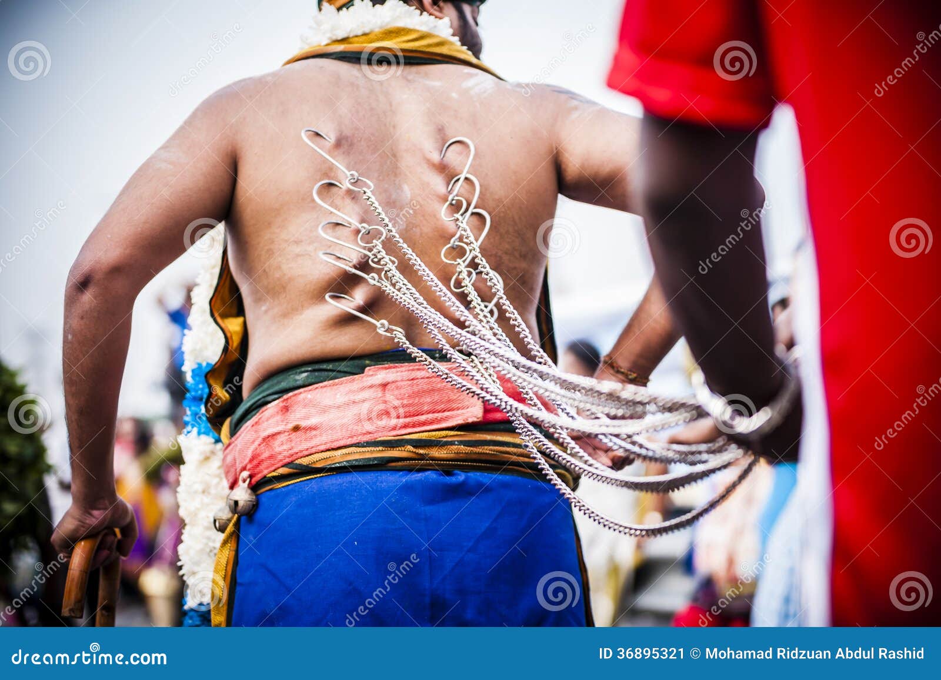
> What's the depth to the spot at pixel column 717, row 327?
[1] 2.1m
[2] 1.0m
2
> How far does the bundle of silver chains lie from the point of view of this shot?
[1] 1.3m
[2] 0.9m
1
> Is the green waist cloth less than 0.6m out from the lens?
[1] Yes
[2] No
2
> What's the camera depth reading for the yellow scarf on neck located at column 227, row 284?
[1] 3.9m
[2] 1.6m
[3] 2.5m
[4] 6.2m
2
> How far into the scene is the white flower garland located at column 197, row 444, counting from the camera?
[1] 3.1m
[2] 1.7m
[3] 5.4m
[4] 9.6m
2
> Compare the spot at pixel column 259, row 317 with the spot at pixel column 819, row 186: which one is closer to the camera?
[1] the spot at pixel column 259, row 317
[2] the spot at pixel column 819, row 186
2
